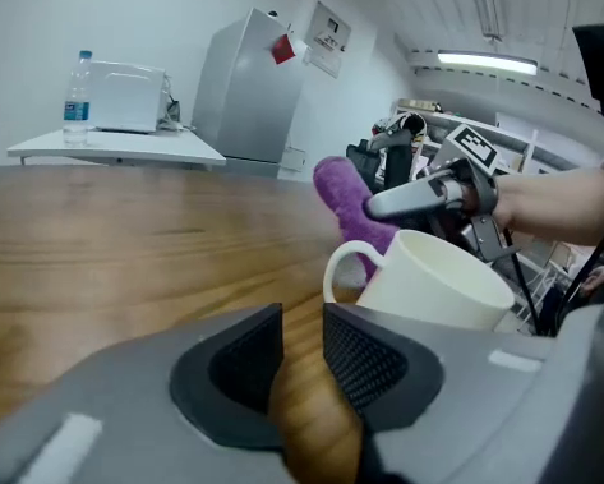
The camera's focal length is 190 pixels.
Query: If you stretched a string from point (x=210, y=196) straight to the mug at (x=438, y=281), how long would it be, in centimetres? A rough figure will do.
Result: 34 centimetres
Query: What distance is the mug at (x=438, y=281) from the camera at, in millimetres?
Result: 96 millimetres
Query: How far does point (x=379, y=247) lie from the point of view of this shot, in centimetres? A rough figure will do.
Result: 17 centimetres
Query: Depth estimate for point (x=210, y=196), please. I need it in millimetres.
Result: 317 millimetres
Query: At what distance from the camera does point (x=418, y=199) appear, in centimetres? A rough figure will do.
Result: 17 centimetres
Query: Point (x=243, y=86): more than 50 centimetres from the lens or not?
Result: yes
